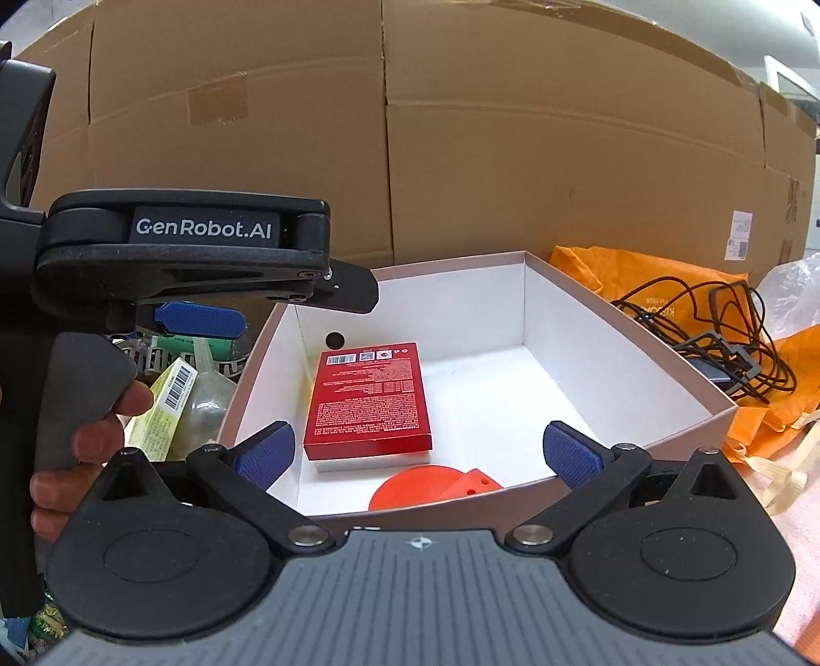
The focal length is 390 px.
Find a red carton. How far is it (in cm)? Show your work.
Location: (367, 405)
Endpoints: (308, 414), (424, 395)
Span in the image = √((424 − 308)² + (414 − 395)²) = 118 px
Actual span ≈ 10.0 cm
Distance = focal length × actual span ÷ span in the image = 390 × 10.0 ÷ 118 = 33.1 cm
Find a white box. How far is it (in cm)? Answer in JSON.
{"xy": [631, 323], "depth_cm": 24.3}
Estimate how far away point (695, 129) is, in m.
0.40
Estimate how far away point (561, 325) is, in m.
0.35
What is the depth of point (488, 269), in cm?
40.9
